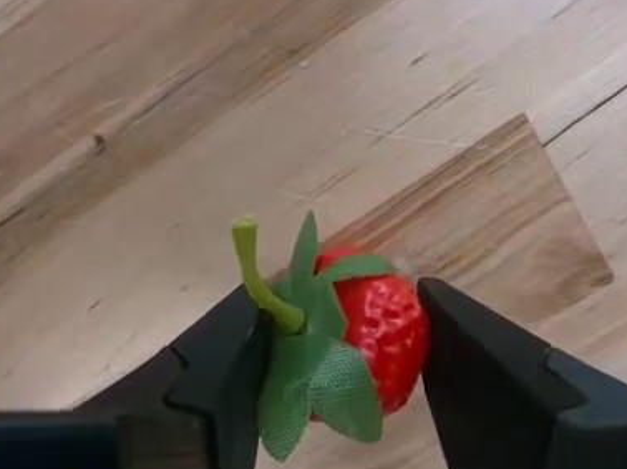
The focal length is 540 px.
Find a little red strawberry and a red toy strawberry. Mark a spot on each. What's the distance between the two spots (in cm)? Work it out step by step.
Little red strawberry: pixel (388, 335), depth ≈ 8.6 cm
Red toy strawberry: pixel (344, 309), depth ≈ 8.9 cm
Offset across the image ≈ 0.8 cm
Depth offset = 8.9 − 8.6 = 0.3 cm
Total distance = √(offset across the image² + depth offset²) = √(0.8² + 0.3²) = 0.9 cm
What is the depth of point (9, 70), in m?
0.099
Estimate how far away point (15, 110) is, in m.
0.101
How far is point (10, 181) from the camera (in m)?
0.105
